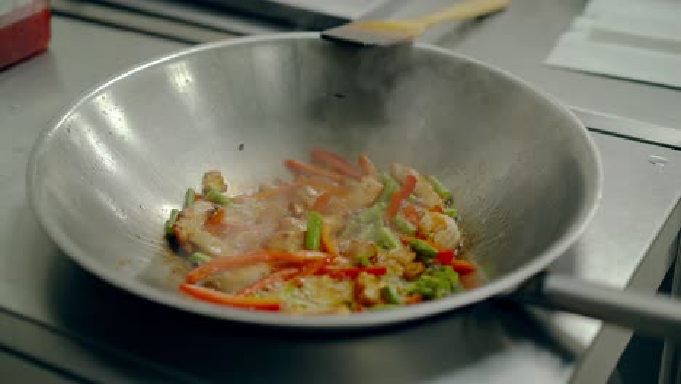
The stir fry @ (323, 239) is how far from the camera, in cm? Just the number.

81.8

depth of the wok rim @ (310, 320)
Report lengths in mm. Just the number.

634

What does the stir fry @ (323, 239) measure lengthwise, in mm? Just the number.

215

